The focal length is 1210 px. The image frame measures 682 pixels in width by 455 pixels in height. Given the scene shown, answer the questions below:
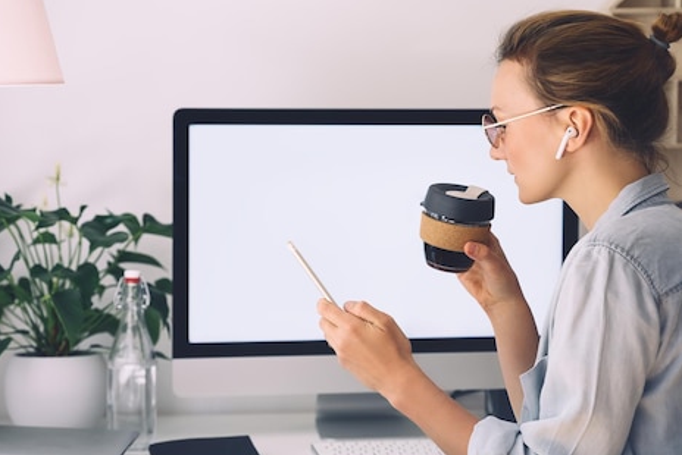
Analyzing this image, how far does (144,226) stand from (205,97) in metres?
0.32

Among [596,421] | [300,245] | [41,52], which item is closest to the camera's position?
[596,421]

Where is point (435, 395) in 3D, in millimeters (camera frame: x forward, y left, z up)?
(1374, -108, -192)

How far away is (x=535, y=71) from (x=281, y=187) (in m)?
0.63

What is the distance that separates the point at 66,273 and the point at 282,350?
37 cm

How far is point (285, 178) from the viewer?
1938 millimetres

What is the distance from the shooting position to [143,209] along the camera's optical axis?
224cm

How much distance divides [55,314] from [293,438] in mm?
447

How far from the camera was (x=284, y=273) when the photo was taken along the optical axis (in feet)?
6.37

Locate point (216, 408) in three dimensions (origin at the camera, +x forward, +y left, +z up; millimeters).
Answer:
(2252, 232, -340)

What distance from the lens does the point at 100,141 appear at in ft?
7.29

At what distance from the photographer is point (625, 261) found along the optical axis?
1.23 metres

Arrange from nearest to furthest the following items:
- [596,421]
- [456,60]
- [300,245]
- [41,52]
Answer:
1. [596,421]
2. [41,52]
3. [300,245]
4. [456,60]

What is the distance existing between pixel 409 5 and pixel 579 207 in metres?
0.96

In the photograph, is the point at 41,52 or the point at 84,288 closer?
the point at 41,52

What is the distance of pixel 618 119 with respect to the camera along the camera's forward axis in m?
1.37

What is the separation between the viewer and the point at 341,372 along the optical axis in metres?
1.97

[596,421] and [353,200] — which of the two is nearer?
[596,421]

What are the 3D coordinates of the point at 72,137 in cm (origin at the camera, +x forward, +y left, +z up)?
(222, 49, 17)

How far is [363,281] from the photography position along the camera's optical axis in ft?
6.43

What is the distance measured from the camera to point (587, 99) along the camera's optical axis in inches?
53.9

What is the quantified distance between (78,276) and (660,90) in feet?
3.30
